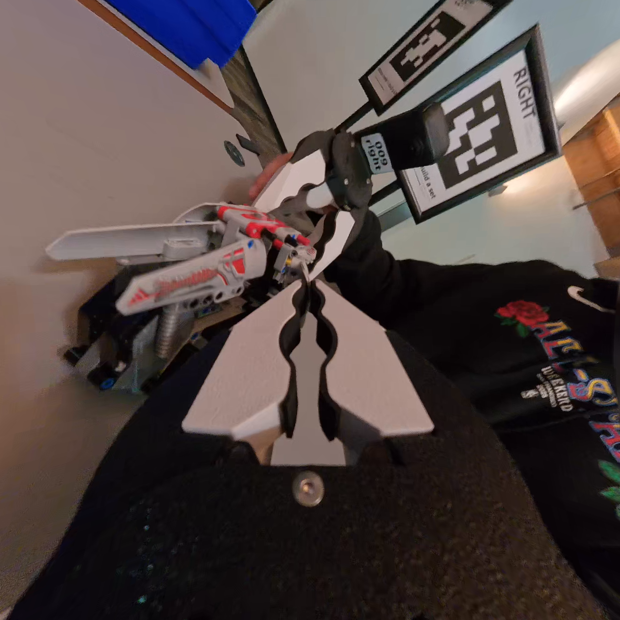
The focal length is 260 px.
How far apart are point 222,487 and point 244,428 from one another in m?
0.015

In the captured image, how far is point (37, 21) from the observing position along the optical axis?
0.588ft

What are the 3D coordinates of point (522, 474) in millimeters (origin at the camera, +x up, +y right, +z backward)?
(-189, 244, -299)

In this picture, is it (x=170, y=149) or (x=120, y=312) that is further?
(x=170, y=149)

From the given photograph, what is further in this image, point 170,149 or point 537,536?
point 170,149

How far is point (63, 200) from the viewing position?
152mm

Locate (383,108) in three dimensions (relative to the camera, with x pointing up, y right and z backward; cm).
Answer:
(52.4, 19.1, -67.7)

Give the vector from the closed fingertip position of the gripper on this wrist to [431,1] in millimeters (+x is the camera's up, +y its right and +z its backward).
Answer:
(2461, 979, -1936)

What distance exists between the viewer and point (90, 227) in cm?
15.9

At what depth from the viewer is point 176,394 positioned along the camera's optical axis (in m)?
0.073

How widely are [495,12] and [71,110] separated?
2.697 ft

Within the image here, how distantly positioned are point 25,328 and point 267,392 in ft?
0.419

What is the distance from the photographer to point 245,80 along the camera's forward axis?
271.1 cm

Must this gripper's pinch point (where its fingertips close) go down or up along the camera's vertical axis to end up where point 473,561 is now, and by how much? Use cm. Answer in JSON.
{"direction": "down", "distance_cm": 5.5}

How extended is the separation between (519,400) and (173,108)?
0.515m

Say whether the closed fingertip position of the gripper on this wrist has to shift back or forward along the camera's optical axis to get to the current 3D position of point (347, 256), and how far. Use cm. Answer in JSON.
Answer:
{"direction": "forward", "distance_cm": 24.8}

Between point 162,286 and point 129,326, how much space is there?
0.080 ft

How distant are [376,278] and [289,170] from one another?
0.268m

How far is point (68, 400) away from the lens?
123 millimetres

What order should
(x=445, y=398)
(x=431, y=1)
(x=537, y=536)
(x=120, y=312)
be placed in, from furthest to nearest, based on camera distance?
(x=431, y=1)
(x=120, y=312)
(x=445, y=398)
(x=537, y=536)

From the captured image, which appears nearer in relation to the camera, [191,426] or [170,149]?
[191,426]

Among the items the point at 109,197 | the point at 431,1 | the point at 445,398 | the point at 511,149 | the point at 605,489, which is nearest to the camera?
the point at 445,398

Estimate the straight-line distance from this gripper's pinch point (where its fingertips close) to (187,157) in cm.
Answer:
21.5

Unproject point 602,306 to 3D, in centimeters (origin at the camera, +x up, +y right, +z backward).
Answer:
(0.4, 37.7, -33.6)

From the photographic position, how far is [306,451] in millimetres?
249

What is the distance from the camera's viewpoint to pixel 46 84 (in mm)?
169

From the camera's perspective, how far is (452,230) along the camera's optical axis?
4014 millimetres
